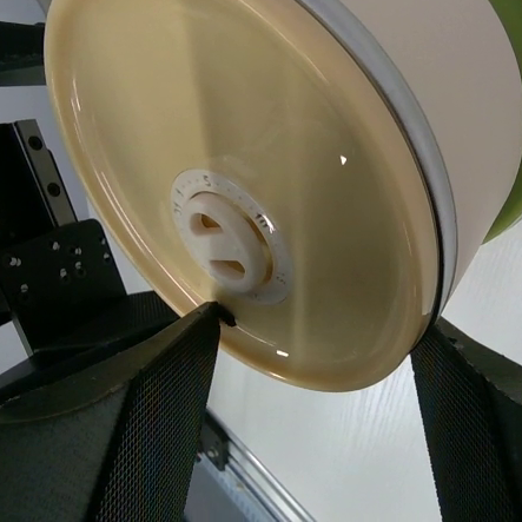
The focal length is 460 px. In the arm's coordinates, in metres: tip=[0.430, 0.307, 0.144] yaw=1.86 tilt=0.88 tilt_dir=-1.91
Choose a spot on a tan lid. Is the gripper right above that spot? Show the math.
Tan lid: at (243, 159)
Spot straight below the gripper: (311, 305)
Gap right in the picture ≈ 0.016 m (measured parallel to the ground, though from here the point appears left of the landing spot)
Gap up in the picture ≈ 0.056 m
Picture right, in the arm's axes = (cos(yaw), sin(yaw)) = (cos(1.86), sin(1.86)) = (-0.285, 0.958)
Picture up, in the arm's axes = (-sin(yaw), cos(yaw)) = (-0.958, -0.285)
Move = gap right × picture right + gap up × picture up = 0.016 × (-0.285, 0.958) + 0.056 × (-0.958, -0.285) = (-0.058, -0.001) m
Goal = tip + move = (0.430, 0.307) + (-0.058, -0.001) = (0.372, 0.306) m
Length of the move = √((-0.058)² + (-0.001)²) = 0.058 m
Lined up (within 0.02 m)? 0.058 ≥ 0.02, so no
